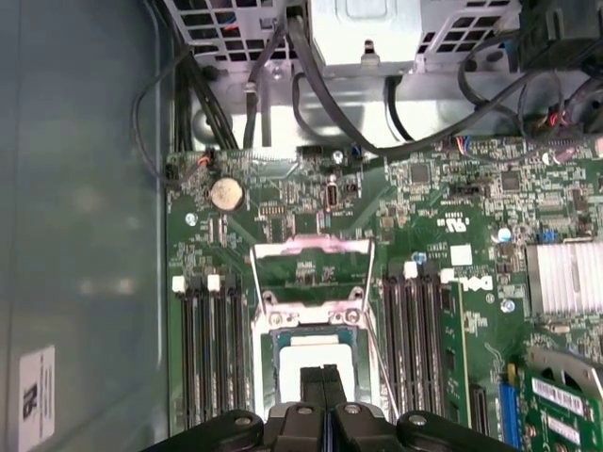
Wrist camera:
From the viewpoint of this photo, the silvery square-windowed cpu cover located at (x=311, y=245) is 23 cm away.
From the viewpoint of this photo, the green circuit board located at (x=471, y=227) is 24 cm away.
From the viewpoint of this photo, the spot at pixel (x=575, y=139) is 24 cm away.
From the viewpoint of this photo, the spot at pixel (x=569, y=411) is 17 cm away.
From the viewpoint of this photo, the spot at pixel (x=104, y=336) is 16 cm away.
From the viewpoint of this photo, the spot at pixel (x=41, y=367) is 12 cm away.
